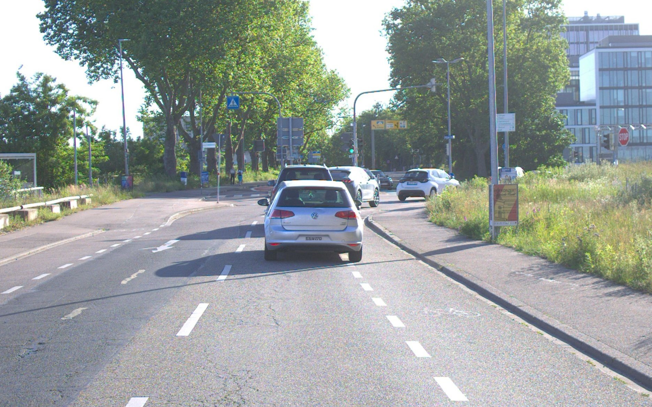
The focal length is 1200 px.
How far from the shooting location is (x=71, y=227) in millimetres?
37754

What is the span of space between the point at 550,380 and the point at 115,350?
3.93 metres

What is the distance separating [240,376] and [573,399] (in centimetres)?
258

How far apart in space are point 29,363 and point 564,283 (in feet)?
29.2

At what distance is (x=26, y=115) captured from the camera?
61484mm

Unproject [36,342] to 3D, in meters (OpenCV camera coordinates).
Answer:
(-2.86, 1.36, 11.79)

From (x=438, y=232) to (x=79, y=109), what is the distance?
119 feet

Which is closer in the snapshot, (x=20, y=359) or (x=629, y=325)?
(x=20, y=359)

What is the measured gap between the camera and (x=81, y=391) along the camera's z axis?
29.1 feet

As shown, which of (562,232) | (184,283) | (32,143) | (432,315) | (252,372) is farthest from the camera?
(32,143)

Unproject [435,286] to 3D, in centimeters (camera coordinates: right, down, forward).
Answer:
(161, 121, 1759)

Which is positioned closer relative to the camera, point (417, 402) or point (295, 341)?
point (417, 402)

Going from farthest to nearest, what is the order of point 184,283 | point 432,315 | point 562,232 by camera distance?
point 562,232 → point 184,283 → point 432,315

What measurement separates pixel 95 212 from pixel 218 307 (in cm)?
3280

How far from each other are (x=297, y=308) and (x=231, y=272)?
17.4 ft

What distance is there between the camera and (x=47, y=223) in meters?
37.9

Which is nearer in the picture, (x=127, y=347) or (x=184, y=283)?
(x=127, y=347)

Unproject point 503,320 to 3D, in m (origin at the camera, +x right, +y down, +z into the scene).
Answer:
(2.01, 1.31, 13.53)

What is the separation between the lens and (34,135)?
6163 centimetres

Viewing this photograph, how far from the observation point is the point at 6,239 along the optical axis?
31.0 m

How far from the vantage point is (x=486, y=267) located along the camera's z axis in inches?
793

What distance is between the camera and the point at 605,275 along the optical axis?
1743 cm

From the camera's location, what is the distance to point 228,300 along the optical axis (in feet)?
49.8
